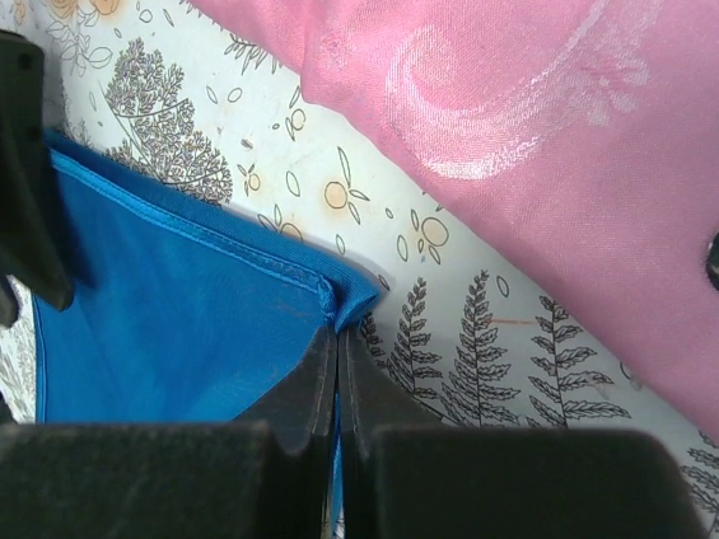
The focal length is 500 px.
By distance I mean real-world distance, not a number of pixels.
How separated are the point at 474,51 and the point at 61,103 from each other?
223mm

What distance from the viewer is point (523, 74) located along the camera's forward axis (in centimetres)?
10.1

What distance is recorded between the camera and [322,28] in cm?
11.8

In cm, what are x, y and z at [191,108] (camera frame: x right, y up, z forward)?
(-6.2, 5.9, 18.1)

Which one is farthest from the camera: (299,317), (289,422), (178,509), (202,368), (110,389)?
(110,389)

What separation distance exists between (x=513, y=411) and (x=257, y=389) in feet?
0.301

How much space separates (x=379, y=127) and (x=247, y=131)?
0.064m

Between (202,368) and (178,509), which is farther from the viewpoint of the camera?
(202,368)

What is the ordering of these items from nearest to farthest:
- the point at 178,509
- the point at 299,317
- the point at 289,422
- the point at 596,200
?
the point at 178,509, the point at 289,422, the point at 596,200, the point at 299,317

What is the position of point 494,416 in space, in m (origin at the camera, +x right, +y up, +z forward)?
(0.035, -0.038, 0.129)

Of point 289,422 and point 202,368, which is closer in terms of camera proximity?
point 289,422

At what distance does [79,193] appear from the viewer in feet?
0.746

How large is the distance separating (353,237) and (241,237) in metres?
0.047

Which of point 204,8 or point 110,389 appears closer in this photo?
point 204,8

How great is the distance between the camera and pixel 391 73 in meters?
0.112

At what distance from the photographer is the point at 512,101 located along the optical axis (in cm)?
10.3

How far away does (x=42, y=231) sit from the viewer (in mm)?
215

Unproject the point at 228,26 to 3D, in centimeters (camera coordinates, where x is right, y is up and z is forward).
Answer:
(-3.9, 7.3, 14.8)

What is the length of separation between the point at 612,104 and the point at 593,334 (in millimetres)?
46

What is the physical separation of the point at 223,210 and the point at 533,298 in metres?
0.113

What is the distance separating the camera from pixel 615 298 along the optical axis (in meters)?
0.102

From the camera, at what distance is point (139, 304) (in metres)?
0.220

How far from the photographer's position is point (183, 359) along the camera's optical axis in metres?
0.207
